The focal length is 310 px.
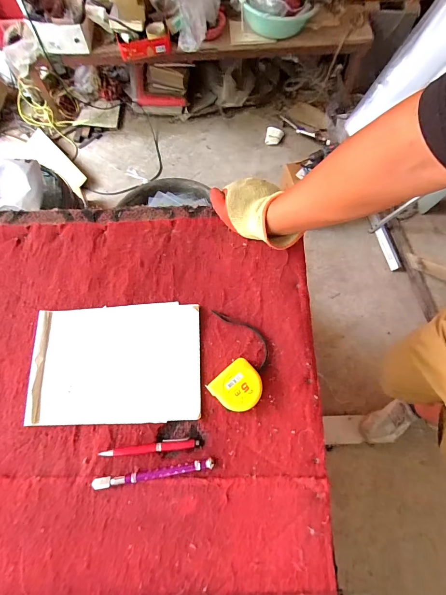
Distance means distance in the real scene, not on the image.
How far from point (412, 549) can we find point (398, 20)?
91.15 inches

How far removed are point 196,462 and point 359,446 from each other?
99.5 centimetres

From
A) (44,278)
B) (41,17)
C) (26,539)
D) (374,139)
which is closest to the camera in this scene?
(374,139)

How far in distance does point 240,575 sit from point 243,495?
90 mm

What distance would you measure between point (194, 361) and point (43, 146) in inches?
70.73

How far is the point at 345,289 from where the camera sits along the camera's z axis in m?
1.420

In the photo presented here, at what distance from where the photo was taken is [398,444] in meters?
1.187

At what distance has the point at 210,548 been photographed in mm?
411

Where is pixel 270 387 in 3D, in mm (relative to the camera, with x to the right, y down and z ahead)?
(72, 136, 473)

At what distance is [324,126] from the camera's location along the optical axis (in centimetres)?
177.3

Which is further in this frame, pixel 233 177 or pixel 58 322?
pixel 233 177

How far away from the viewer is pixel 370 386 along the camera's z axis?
50.37 inches

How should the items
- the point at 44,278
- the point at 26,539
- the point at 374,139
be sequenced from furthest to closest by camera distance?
the point at 44,278, the point at 26,539, the point at 374,139

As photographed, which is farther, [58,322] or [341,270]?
[341,270]

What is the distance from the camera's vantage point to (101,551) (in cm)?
41.5

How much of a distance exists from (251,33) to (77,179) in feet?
3.641

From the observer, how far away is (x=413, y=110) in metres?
0.275

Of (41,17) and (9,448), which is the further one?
(41,17)

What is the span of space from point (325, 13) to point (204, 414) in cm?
192.3

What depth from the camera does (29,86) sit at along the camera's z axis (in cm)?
178.1

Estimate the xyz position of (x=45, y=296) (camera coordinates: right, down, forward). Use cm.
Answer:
(-30.6, -0.1, 53.7)

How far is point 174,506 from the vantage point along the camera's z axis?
42.9 centimetres

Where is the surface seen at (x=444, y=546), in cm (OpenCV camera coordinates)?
(78.1, 87.6, 110.0)
